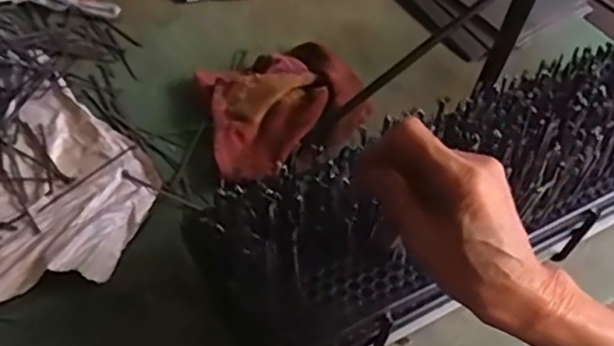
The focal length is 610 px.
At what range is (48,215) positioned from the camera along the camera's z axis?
556 millimetres

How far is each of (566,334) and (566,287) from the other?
0.096 ft

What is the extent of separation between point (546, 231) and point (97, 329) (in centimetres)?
37.7

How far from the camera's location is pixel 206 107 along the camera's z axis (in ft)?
2.165

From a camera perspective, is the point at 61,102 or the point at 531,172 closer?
the point at 531,172

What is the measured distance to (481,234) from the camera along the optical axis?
0.326m

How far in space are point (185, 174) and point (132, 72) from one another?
169mm

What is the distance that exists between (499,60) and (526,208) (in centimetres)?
13.7

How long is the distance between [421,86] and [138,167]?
346 mm

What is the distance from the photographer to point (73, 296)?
50.4 cm

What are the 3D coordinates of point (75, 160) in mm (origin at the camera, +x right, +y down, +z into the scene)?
(-232, -12, 609)

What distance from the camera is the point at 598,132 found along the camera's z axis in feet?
1.647

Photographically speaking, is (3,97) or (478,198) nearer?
(478,198)

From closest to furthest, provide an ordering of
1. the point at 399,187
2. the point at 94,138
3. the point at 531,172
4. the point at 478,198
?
the point at 478,198, the point at 399,187, the point at 531,172, the point at 94,138

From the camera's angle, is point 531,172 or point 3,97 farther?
point 3,97

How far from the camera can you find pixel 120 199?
22.39 inches

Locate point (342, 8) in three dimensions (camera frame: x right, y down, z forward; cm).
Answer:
(4.9, -22.5, 83.5)

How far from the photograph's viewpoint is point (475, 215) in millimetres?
325

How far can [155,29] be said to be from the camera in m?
0.766

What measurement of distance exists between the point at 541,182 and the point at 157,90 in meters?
0.427

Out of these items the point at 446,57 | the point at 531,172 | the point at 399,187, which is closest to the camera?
the point at 399,187

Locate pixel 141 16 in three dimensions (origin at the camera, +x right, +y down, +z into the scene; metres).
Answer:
(-0.210, -0.198, 0.771)

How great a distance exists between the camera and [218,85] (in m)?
0.645
